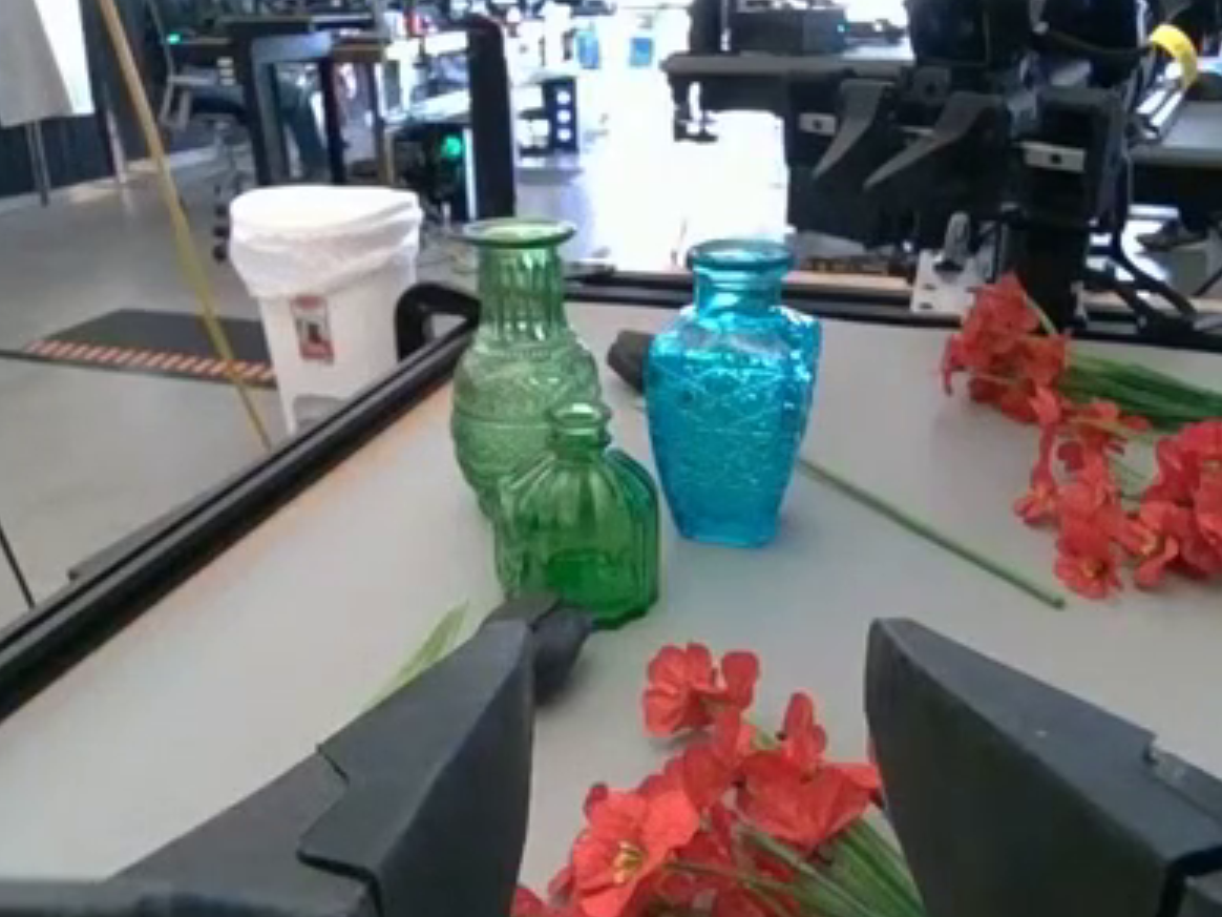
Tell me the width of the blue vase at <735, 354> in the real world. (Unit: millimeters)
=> about 69 millimeters
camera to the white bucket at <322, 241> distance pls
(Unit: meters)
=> about 2.062 meters
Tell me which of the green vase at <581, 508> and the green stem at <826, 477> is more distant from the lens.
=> the green stem
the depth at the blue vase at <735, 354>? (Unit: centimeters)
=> about 42.0 centimeters
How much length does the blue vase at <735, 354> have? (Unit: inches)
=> about 5.3 inches
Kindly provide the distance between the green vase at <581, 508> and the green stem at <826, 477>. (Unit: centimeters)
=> about 17.6 centimeters
